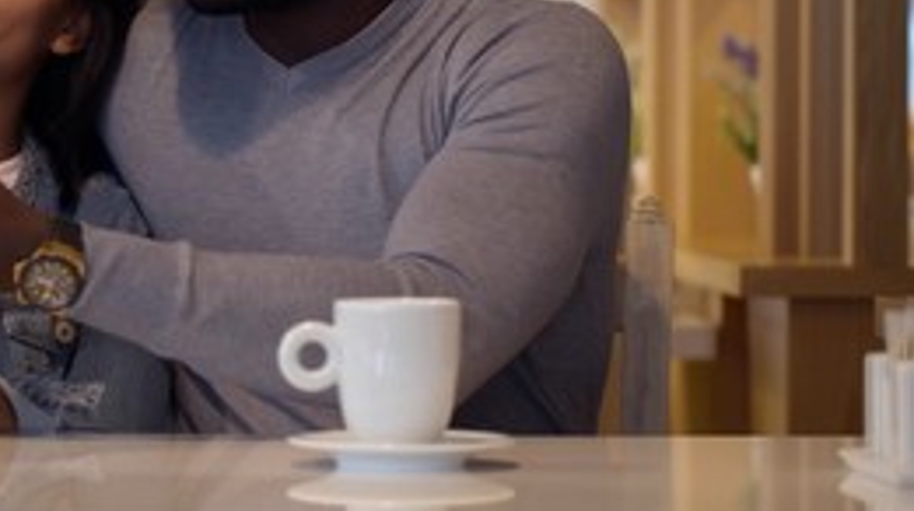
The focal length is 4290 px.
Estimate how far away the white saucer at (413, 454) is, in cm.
272.1
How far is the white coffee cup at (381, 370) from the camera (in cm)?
274.6
